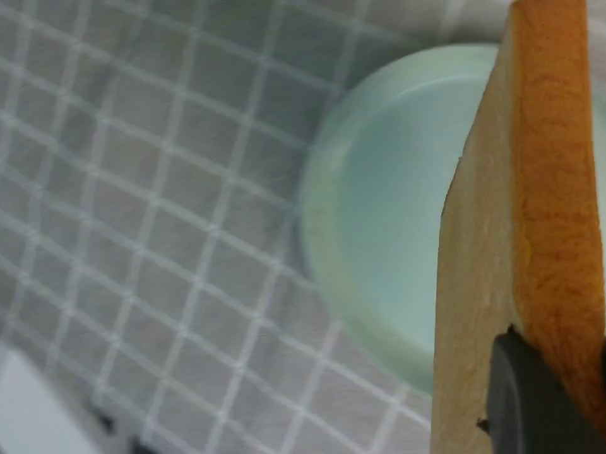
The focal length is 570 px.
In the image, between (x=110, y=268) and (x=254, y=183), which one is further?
(x=110, y=268)

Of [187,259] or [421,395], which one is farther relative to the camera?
[187,259]

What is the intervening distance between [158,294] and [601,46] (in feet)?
1.013

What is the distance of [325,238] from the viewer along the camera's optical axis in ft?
1.095

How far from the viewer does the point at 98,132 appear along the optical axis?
41.7 cm

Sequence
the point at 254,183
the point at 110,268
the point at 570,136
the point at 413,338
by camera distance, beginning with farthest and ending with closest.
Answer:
the point at 110,268 > the point at 254,183 > the point at 413,338 > the point at 570,136

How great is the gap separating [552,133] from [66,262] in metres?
0.407

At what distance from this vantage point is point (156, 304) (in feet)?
1.334

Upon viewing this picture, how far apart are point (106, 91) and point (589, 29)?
0.307 metres

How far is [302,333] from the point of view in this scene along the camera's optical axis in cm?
35.4

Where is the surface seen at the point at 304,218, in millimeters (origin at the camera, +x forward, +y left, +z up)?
(334, -1, 5)

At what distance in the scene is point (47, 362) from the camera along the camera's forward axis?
1.518 ft

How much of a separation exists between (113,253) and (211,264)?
0.280ft

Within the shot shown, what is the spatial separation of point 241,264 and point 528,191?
0.283 metres

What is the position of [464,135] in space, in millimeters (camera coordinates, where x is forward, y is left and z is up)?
(304, -86, 49)

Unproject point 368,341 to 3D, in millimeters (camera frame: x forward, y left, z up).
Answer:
(329, -38, -66)

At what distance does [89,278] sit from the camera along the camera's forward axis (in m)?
0.433

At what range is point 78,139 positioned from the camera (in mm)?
426

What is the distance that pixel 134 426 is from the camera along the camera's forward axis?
1.396ft

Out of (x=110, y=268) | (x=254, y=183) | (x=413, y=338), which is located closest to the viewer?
(x=413, y=338)

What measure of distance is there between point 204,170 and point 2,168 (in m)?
0.192

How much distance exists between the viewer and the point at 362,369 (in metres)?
0.337

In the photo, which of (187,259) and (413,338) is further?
(187,259)
